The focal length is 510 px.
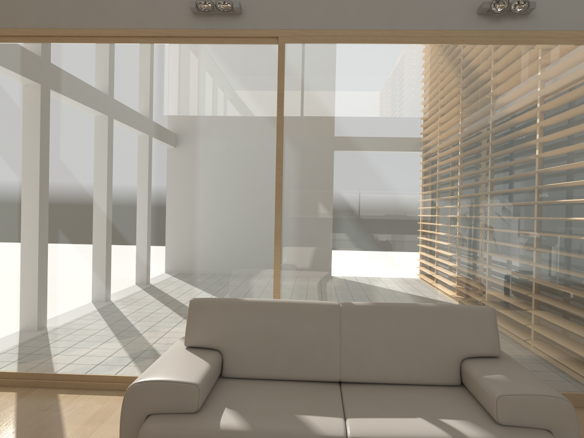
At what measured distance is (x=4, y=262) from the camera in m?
3.85

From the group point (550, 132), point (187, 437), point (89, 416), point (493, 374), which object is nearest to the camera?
point (187, 437)

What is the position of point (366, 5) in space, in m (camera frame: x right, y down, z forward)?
(0.54, -1.55, 3.67)

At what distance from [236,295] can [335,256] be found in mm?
788

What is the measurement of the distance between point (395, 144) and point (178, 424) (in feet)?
7.88

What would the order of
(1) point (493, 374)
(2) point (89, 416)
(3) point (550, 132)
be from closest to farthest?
(1) point (493, 374)
(2) point (89, 416)
(3) point (550, 132)

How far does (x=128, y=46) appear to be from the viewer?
379cm

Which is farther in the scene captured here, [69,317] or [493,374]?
[69,317]

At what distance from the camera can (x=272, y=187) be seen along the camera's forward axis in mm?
3750

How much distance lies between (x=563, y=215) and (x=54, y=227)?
3.75m

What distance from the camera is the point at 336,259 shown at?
3.71 m

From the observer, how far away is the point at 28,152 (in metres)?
3.83

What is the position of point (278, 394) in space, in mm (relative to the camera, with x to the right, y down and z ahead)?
(-71, 898, 2581)

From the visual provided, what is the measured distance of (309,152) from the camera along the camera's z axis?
12.2 ft

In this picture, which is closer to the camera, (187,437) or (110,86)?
(187,437)

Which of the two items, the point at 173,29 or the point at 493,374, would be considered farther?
the point at 173,29

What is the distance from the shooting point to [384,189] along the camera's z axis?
3687mm

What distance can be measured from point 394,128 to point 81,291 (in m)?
2.63

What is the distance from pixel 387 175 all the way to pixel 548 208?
3.86 feet

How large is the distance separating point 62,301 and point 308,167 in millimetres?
2115

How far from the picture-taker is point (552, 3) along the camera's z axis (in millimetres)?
3614

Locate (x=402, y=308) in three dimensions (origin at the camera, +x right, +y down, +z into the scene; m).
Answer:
(0.63, 0.51, 2.89)

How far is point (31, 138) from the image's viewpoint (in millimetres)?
3829
